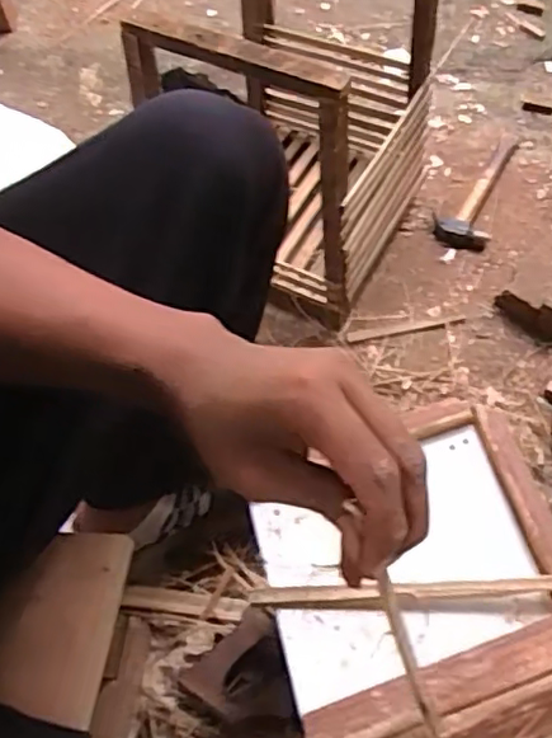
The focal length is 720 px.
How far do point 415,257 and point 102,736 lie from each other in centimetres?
67.0

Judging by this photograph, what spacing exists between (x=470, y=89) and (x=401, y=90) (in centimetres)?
33.0

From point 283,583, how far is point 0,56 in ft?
3.975

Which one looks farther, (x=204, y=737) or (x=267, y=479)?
(x=204, y=737)

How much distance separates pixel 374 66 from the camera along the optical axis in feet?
3.092

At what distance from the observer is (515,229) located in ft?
3.403

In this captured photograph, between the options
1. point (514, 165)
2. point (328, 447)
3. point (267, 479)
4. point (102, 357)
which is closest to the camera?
point (328, 447)

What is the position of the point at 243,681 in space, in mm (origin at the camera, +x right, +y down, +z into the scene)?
(-28, 294, 766)

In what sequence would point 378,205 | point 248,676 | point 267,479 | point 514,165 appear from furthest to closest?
1. point 514,165
2. point 378,205
3. point 248,676
4. point 267,479

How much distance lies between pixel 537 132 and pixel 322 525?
0.898 metres

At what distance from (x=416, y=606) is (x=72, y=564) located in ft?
0.824

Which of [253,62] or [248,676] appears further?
[248,676]

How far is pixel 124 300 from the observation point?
39.1 cm

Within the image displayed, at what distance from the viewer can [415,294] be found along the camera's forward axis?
0.992 metres

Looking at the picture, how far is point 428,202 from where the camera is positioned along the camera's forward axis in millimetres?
1084

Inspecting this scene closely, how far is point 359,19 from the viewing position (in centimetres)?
133.7

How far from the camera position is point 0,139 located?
1074mm

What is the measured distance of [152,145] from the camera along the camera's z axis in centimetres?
45.0

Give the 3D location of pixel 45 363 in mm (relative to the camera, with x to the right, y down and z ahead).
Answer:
(-116, -6, 382)

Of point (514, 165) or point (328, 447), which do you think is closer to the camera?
point (328, 447)

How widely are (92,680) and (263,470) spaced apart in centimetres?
30.7

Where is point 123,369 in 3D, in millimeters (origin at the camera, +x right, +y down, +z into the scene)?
(-74, -3, 367)

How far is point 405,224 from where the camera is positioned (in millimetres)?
1060
